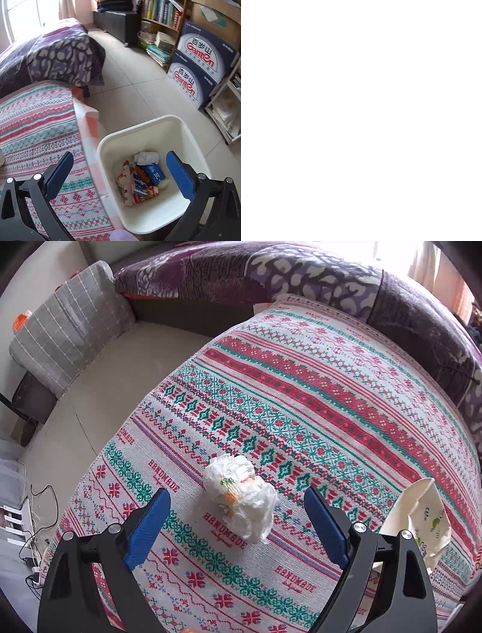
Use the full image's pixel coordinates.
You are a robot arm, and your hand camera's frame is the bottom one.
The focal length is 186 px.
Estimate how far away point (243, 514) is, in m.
0.10
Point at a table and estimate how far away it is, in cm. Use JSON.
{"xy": [301, 398], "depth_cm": 16.4}
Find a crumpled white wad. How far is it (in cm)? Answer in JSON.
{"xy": [239, 497], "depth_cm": 10.2}
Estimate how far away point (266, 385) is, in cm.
17.5
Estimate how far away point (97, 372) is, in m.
0.66
